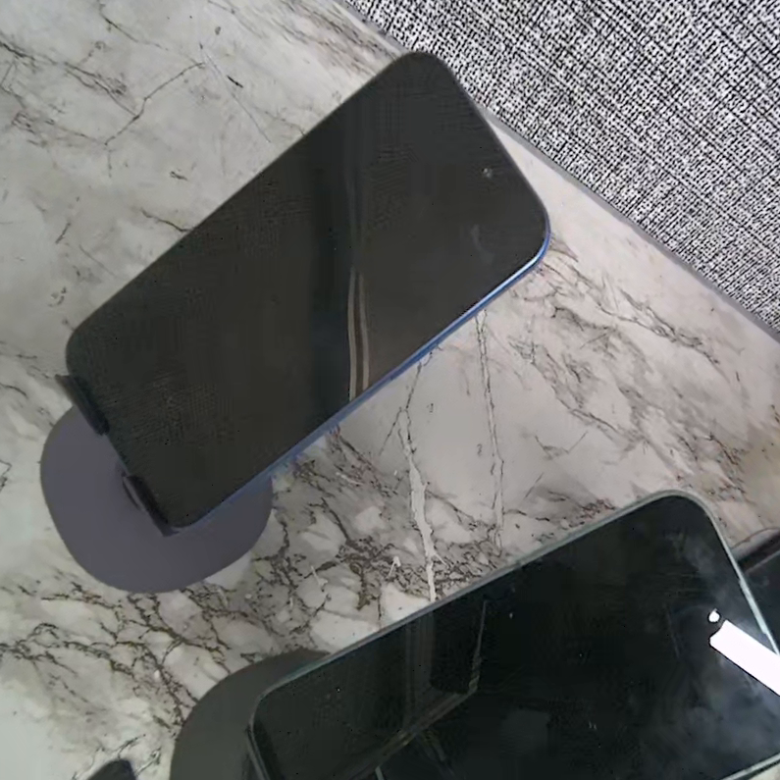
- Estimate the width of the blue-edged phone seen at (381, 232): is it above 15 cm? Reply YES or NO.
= NO.
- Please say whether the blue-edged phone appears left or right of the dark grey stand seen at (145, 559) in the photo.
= right
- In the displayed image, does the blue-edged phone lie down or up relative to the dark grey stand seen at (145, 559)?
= up
